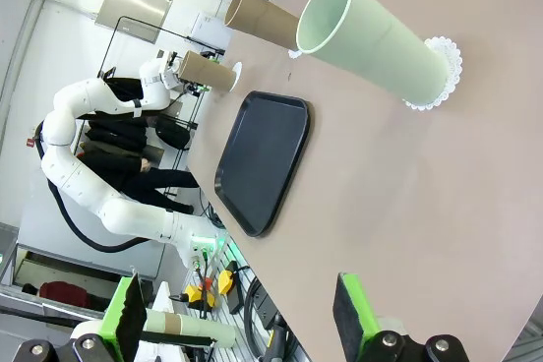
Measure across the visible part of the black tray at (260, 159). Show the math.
Physical span ≈ 26.3 cm
Edge pixels: (237, 220), (283, 97)
Apparent span = sqrt((283 - 237)^2 + (220 - 97)^2) = 131 px
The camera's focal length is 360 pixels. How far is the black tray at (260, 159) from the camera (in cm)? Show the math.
Distance from the camera = focal length * physical span / apparent span = 360 * 26.3 / 131 = 72.3 cm
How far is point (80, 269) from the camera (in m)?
4.950
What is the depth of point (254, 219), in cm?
67.2
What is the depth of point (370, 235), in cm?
39.4
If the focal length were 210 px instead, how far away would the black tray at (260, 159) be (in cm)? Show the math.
Distance from the camera = focal length * physical span / apparent span = 210 * 26.3 / 131 = 42.2 cm
